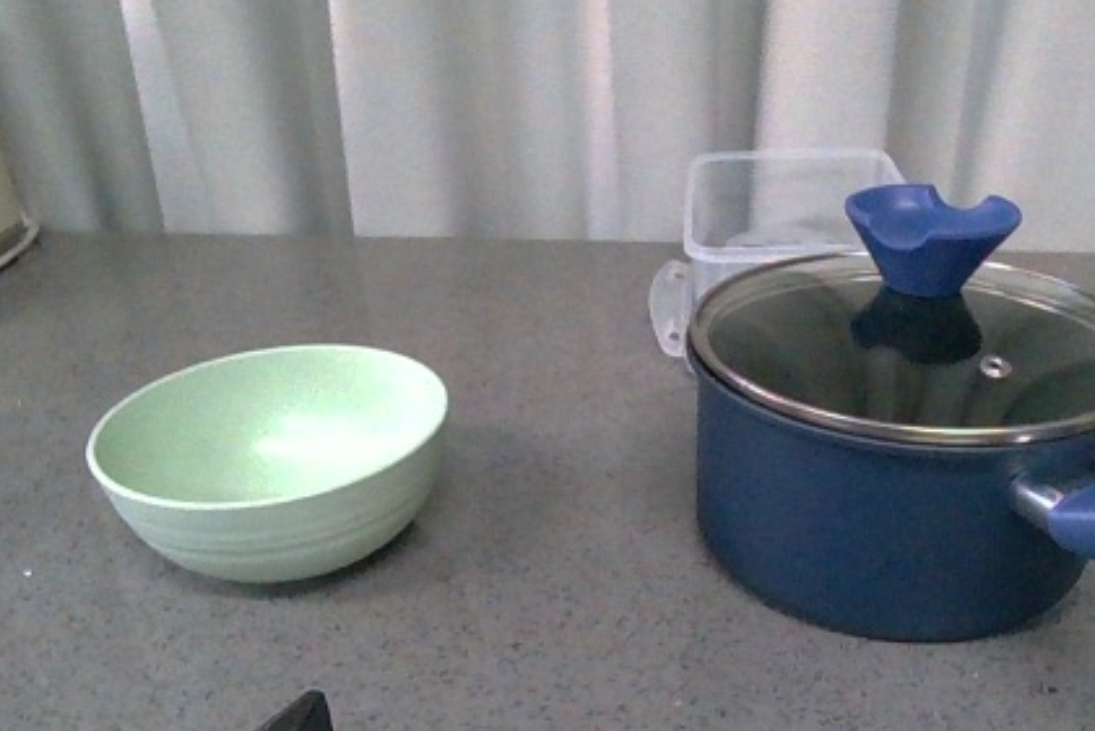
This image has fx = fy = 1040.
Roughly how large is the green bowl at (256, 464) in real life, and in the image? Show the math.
Physical span ≈ 12.5 cm
Edge pixels: (89, 464), (438, 464)
Span in pixels = 438 − 89 = 349 px
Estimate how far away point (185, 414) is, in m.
0.43
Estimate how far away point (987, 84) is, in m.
0.71
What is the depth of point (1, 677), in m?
0.36
